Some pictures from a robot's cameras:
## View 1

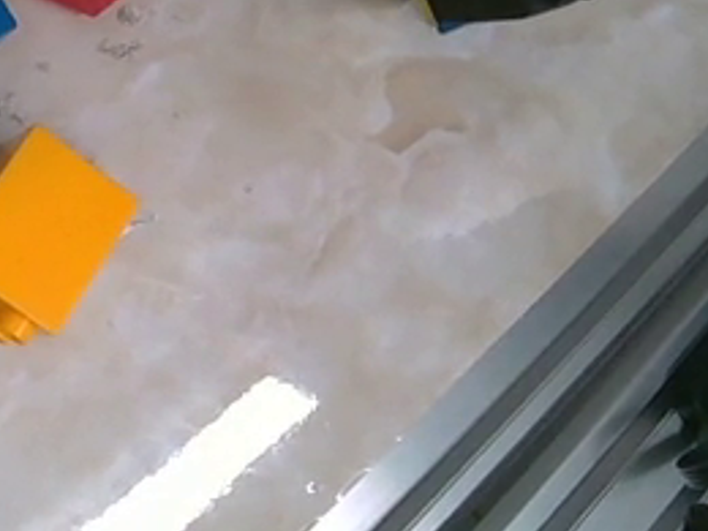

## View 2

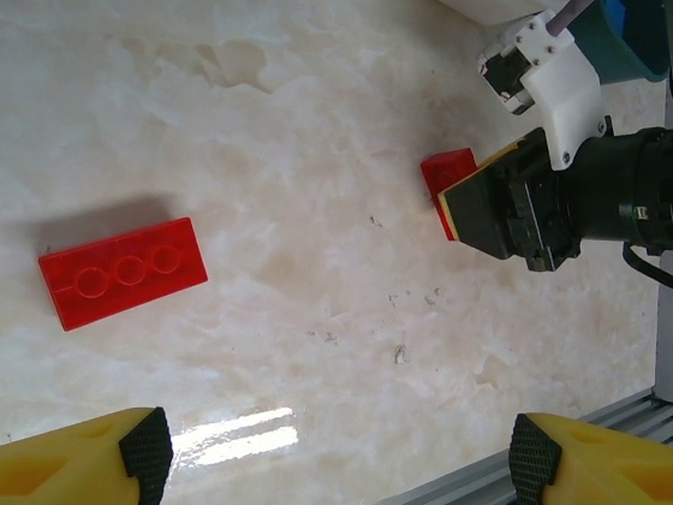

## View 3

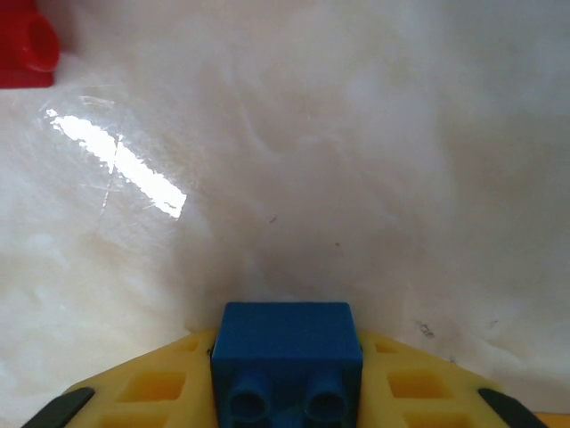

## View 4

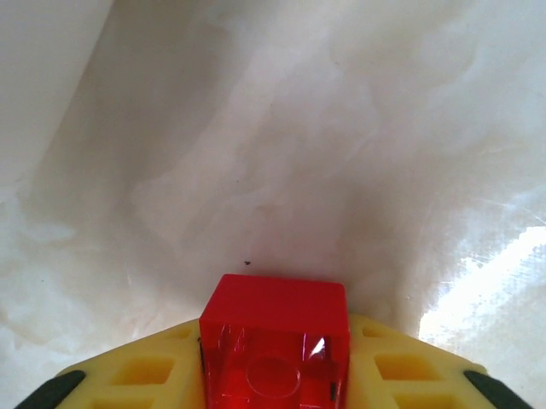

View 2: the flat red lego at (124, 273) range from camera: 20.3 cm
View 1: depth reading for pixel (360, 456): 31.7 cm
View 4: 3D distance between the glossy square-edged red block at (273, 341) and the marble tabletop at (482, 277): 5.3 cm
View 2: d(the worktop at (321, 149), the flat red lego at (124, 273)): 13.9 cm
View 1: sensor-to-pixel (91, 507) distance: 27.1 cm
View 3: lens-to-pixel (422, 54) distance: 6.7 cm
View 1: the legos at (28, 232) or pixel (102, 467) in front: the legos at (28, 232)
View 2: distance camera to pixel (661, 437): 62.8 cm
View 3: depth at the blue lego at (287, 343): 7.5 cm
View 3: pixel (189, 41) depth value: 6.7 cm
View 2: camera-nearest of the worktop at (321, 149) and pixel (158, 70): pixel (158, 70)
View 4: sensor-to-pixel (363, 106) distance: 7.5 cm
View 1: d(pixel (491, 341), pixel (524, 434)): 3.1 cm
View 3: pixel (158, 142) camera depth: 7.4 cm
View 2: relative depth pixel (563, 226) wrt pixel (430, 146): -8.6 cm
